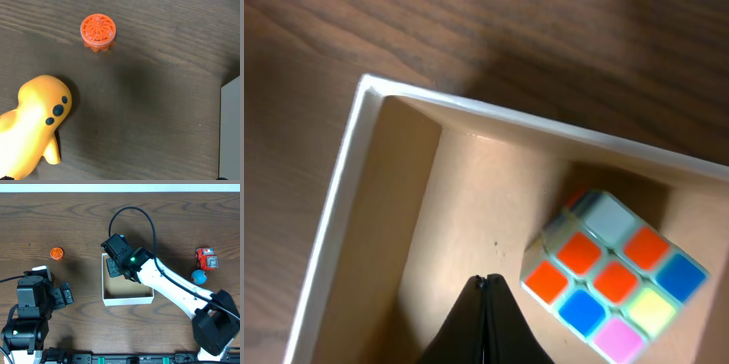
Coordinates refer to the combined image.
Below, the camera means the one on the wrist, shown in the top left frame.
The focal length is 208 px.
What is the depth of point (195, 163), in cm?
28.4
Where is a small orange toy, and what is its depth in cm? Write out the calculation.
Position in the image: (97, 31)
Edge pixels: (98, 13), (98, 51)
Size in pixels = 51 − 13 = 38 px
True size ≈ 5.4 cm
Depth = focal length × true size ÷ size in pixels = 208 × 5.4 ÷ 38 = 29.6 cm
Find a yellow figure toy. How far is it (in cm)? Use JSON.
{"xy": [27, 130], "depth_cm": 22.1}
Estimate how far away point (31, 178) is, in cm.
26.5
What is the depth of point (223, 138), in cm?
29.1
